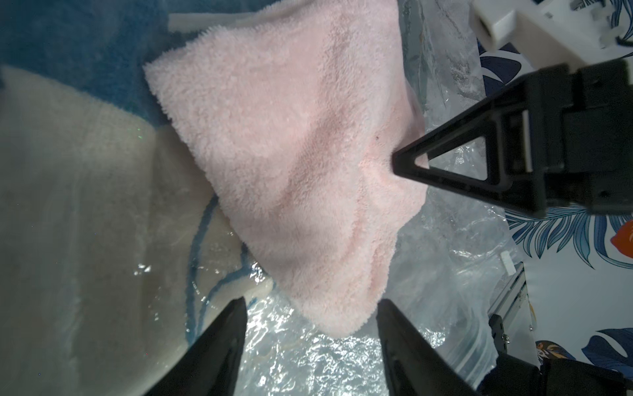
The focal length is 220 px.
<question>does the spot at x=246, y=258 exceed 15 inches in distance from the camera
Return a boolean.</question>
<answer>false</answer>
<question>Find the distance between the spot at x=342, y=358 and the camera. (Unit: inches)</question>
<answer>8.0 inches</answer>
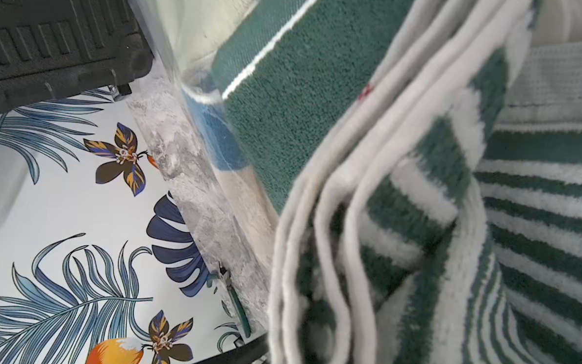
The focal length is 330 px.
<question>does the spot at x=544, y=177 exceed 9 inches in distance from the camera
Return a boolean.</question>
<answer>false</answer>
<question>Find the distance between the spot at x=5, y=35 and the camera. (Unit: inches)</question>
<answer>14.0 inches</answer>
